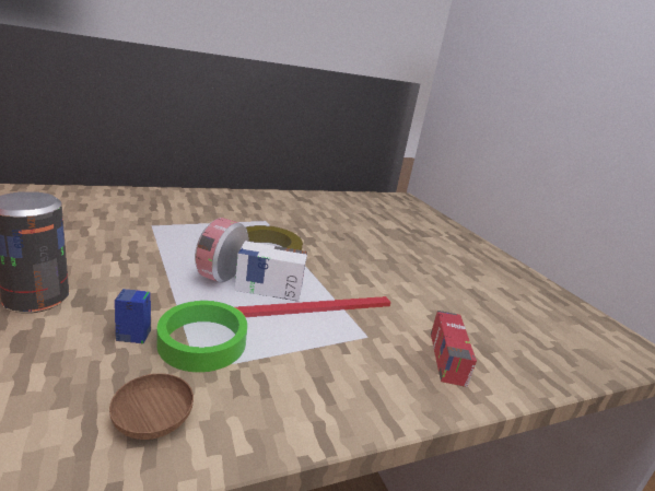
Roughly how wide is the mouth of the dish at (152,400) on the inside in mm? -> 65 mm
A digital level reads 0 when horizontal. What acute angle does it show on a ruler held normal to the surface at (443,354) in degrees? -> 1°
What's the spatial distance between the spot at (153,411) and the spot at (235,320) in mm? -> 135 mm
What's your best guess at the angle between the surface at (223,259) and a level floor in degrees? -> 90°
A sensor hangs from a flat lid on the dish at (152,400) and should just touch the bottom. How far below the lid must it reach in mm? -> 12 mm
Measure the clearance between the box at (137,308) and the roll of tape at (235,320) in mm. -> 12 mm
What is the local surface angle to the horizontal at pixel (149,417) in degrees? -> 0°
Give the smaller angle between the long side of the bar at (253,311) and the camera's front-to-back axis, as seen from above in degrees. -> 65°
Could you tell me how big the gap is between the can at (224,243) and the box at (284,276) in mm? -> 6 mm
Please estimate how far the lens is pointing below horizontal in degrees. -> 24°
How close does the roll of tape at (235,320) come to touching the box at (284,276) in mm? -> 67 mm
